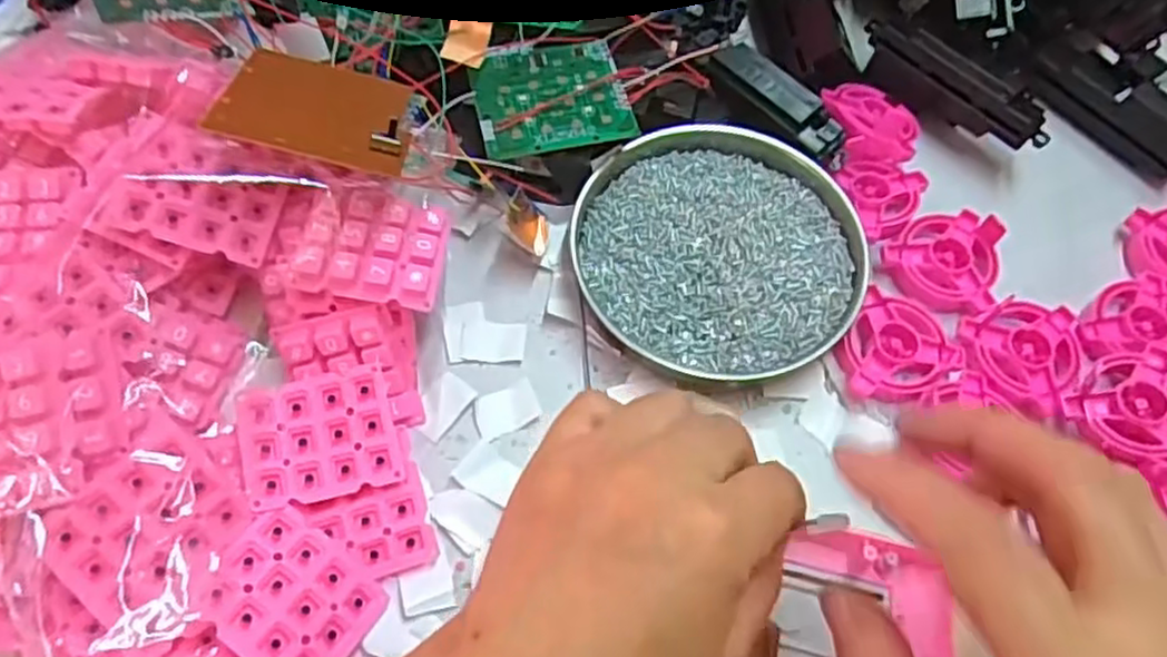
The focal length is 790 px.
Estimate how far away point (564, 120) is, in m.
0.385
